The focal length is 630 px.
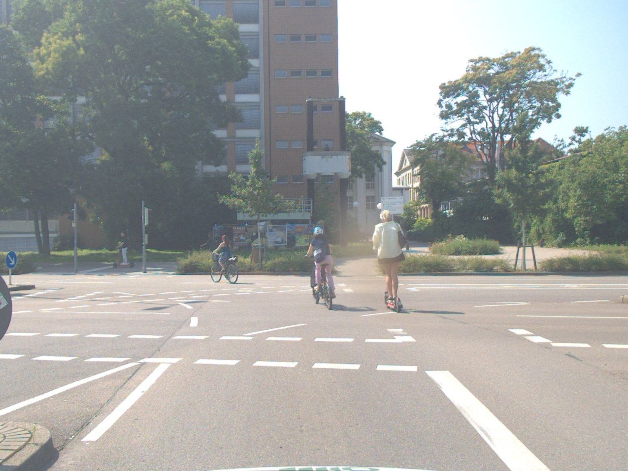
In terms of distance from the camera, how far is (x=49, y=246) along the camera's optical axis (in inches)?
1771

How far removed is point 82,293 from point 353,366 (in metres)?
13.8

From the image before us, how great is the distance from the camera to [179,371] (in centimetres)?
683

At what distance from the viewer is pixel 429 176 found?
65.9m

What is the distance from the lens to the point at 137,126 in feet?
132

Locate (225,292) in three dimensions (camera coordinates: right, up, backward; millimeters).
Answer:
(-2482, -1521, -17752)

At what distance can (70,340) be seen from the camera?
8902mm

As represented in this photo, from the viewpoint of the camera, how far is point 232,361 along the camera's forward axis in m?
7.26

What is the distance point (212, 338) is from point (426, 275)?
17880 mm

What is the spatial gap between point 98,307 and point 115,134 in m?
27.6

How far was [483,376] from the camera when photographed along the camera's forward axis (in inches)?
252

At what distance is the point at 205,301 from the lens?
15.3 metres

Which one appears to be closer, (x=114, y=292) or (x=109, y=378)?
(x=109, y=378)

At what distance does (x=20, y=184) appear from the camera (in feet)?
122

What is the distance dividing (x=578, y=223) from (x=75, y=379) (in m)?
33.7

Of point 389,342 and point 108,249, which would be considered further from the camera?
point 108,249

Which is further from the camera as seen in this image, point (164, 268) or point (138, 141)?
point (138, 141)

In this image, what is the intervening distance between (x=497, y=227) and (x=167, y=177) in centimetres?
3204

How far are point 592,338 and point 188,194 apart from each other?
3567 centimetres

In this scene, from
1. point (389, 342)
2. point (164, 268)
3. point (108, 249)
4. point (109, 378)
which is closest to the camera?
point (109, 378)

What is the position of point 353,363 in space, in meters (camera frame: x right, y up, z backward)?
(0.43, -1.34, -7.00)

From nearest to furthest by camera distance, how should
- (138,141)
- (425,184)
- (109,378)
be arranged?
(109,378)
(138,141)
(425,184)

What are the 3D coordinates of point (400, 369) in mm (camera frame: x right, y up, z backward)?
(916, -1355, -6730)
